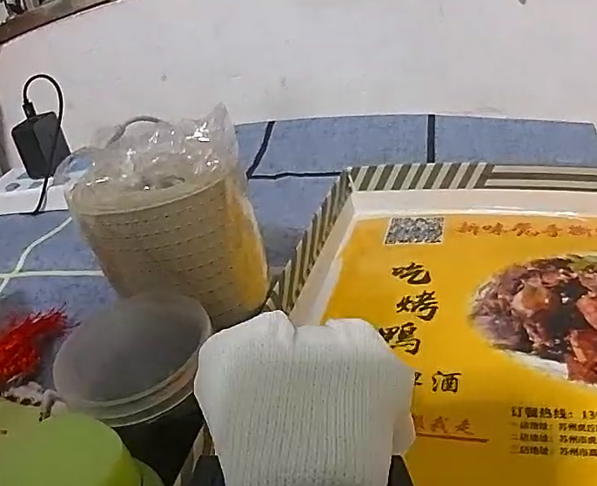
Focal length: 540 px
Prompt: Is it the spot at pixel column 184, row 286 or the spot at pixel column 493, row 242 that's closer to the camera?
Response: The spot at pixel column 184, row 286

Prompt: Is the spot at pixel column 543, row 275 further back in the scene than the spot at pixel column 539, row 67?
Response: No

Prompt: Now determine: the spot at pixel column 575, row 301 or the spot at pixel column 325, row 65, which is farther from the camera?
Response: The spot at pixel column 325, row 65

